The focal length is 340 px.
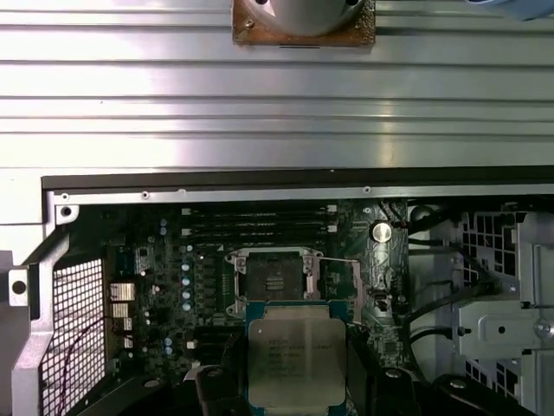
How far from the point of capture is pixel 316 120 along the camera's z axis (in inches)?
15.18

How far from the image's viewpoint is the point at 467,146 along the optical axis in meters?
0.39

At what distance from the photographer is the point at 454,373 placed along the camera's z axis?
1.231ft

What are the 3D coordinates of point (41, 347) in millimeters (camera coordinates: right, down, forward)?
(-150, 87, 218)

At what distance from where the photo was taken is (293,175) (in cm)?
21.2

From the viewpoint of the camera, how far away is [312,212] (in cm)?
36.0

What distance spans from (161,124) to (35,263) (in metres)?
0.21

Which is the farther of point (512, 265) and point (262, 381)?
point (512, 265)

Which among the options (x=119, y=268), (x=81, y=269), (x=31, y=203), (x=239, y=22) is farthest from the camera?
(x=239, y=22)

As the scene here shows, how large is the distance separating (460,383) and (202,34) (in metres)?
0.40

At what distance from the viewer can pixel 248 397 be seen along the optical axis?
14.9 centimetres

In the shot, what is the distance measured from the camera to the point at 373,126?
387mm

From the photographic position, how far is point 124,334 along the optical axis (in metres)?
0.34

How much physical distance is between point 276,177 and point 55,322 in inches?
7.31

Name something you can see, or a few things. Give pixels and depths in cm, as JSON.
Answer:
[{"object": "cpu", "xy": [294, 347], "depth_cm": 14.8}]

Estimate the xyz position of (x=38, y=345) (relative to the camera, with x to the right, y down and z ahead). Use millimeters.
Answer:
(-153, 86, 219)

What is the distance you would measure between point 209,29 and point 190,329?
1.087 ft

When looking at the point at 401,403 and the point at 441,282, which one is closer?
the point at 401,403
